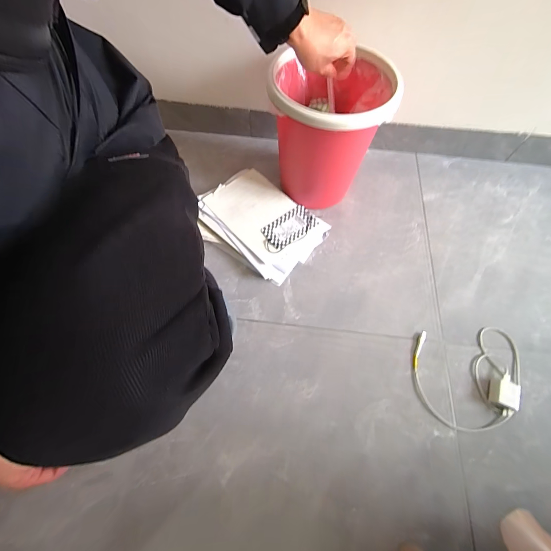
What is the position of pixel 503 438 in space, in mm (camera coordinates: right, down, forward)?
(438, 314, 524)

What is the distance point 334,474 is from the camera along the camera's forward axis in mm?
495

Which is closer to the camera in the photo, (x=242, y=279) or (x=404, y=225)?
(x=242, y=279)

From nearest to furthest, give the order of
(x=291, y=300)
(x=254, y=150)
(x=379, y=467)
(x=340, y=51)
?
(x=340, y=51)
(x=379, y=467)
(x=291, y=300)
(x=254, y=150)

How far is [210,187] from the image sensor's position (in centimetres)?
76.3

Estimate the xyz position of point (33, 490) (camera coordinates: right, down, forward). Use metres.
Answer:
(-0.434, 0.385, 0.488)

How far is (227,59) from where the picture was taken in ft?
1.984

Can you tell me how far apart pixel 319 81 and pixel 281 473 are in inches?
32.98

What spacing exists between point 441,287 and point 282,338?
0.405 meters

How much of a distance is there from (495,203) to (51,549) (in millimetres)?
1245

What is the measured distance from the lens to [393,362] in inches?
23.14

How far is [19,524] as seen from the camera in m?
0.469

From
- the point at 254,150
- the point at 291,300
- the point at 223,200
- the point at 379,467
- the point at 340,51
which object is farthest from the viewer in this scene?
the point at 254,150

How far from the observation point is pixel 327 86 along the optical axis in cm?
65.2

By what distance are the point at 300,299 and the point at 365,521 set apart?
1.367 feet

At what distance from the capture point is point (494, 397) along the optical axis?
0.541 metres

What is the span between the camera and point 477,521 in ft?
1.576

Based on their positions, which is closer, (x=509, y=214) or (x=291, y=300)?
(x=291, y=300)

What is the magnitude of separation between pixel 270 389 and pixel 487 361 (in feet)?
1.536

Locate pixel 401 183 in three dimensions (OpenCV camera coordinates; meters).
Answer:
(0.365, -0.269, 0.797)

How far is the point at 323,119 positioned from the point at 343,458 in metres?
0.618

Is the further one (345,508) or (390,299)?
(390,299)

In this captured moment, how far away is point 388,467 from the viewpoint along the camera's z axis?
1.630ft
